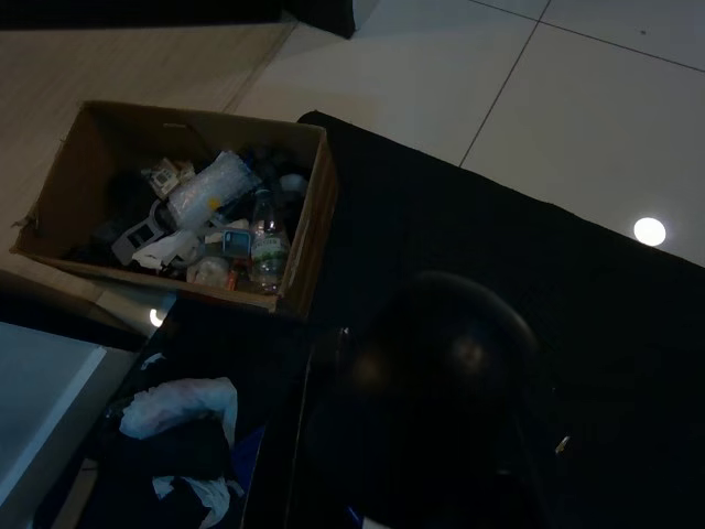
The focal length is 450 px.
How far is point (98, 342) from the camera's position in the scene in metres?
0.614

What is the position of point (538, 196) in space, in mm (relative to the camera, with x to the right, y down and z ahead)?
(297, -101, 696)

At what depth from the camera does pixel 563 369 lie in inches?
23.91

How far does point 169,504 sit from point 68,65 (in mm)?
875

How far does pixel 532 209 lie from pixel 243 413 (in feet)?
1.747

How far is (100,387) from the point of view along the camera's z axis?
2.136ft

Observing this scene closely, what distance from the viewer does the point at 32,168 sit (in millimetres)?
843

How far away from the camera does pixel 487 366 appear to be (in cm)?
7.2

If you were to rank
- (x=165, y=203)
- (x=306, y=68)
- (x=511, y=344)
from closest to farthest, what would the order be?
(x=511, y=344)
(x=165, y=203)
(x=306, y=68)

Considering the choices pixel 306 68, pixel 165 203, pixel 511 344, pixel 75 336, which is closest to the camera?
pixel 511 344

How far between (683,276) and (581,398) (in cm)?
23.3

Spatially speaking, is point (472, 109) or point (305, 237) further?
point (472, 109)

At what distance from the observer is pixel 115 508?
2.061 ft

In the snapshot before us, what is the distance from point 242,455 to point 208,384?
11.4 cm

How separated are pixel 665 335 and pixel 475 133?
0.415 metres

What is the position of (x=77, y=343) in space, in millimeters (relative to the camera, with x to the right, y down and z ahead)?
(-363, 110, 592)

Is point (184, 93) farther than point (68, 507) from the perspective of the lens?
Yes

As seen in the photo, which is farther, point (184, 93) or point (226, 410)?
point (184, 93)

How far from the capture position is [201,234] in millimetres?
658

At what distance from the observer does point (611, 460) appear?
1.857ft

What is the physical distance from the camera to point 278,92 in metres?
0.837

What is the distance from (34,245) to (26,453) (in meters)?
0.283

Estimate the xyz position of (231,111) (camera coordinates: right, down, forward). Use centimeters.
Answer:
(-22.1, -28.0, 83.4)
